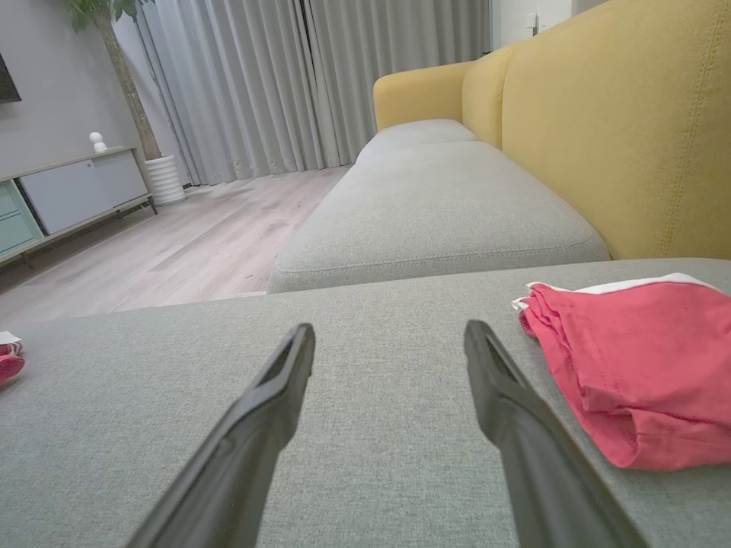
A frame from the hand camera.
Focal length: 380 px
Is the distance from the camera to the spot at pixel (123, 515) smaller than the distance from the camera to the spot at pixel (136, 65)? True or false?
true
Is the distance from the camera to the spot at pixel (162, 262) smaller than the distance from the camera to the spot at pixel (49, 431)? True or false?
false
Is the distance from the camera to the spot at pixel (256, 262) smaller than the distance from the camera to the spot at pixel (103, 91)? True or false?
true
Tell me the distance from the viewpoint to the spot at pixel (285, 401). Measure in centimetres.
8 cm from the camera.
Distance between the spot at pixel (49, 431) and the spot at pixel (285, 401) please
Measure in centimetres.
Around 30 cm, point to point.
